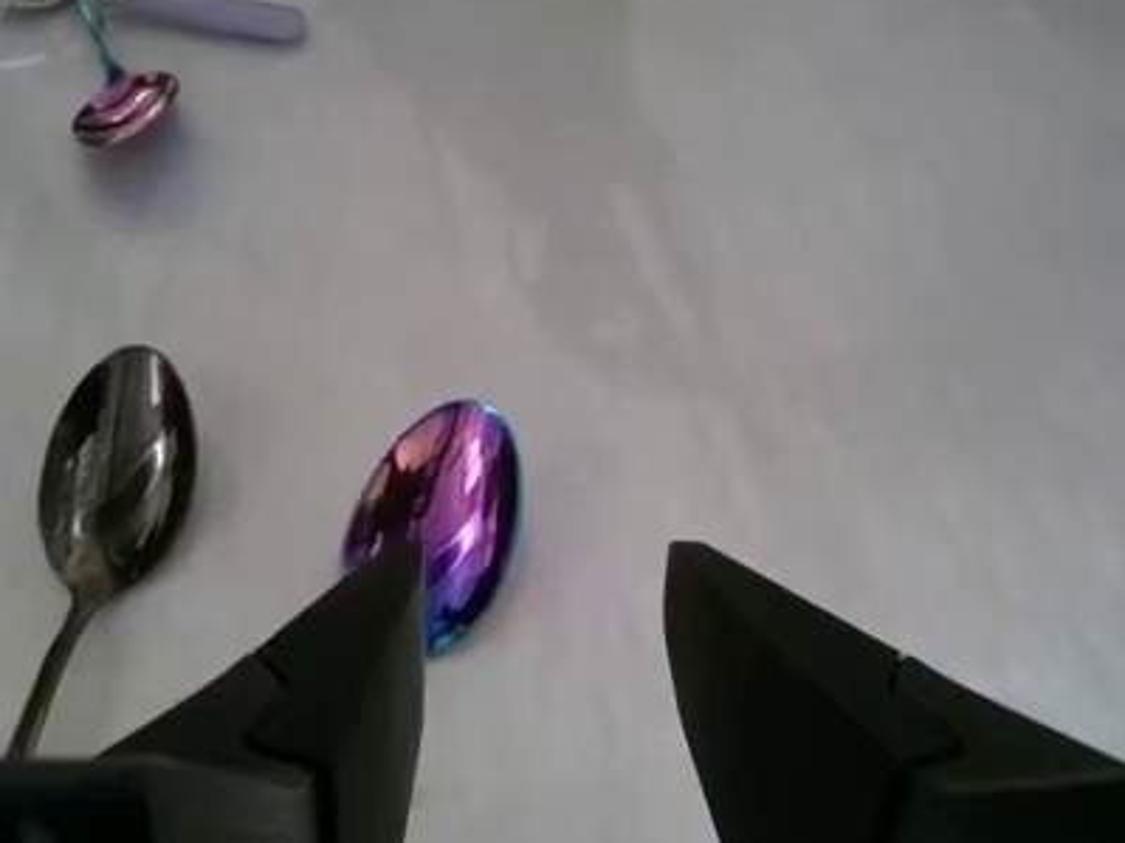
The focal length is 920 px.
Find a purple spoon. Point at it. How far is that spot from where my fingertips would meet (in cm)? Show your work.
Where the fingertips would meet: pixel (555, 581), depth ≈ 10.9 cm
Purple spoon: pixel (444, 511), depth ≈ 22.0 cm
Forward = object depth - fingertip depth = 22.0 - 10.9 = 11.1 cm
Right of the fingertips ≈ -1.6 cm
Down from the fingertips ≈ 0.2 cm
Straight-line distance = sqrt(forward^2 + right^2 + down^2) = sqrt(11.1^2 + (-1.6)^2 + 0.2^2) = 11.2 cm
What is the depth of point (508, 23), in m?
0.366
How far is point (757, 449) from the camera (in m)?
0.251
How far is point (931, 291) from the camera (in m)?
0.275
